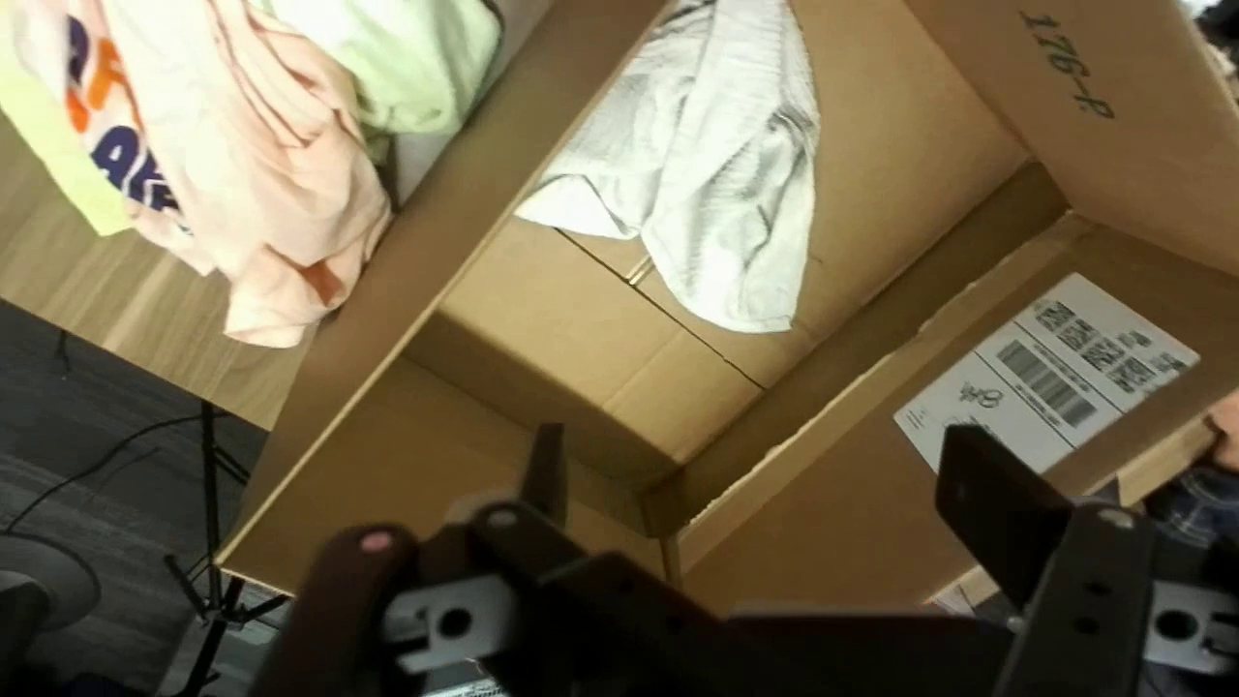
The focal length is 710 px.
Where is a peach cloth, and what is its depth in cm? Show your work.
Position in the image: (243, 95)
Edge pixels: (160, 172), (337, 65)
Span in the image = sqrt((337 - 160)^2 + (172 - 65)^2) = 207 px
Real span ≈ 12.7 cm
Distance = focal length * real span / span in the image = 710 * 12.7 / 207 = 43.6 cm
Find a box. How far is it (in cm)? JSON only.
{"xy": [509, 327], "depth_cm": 59.5}
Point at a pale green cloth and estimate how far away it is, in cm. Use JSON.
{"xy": [32, 109], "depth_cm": 46.0}
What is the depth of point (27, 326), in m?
1.310
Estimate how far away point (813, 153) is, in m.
0.543
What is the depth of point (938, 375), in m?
0.511
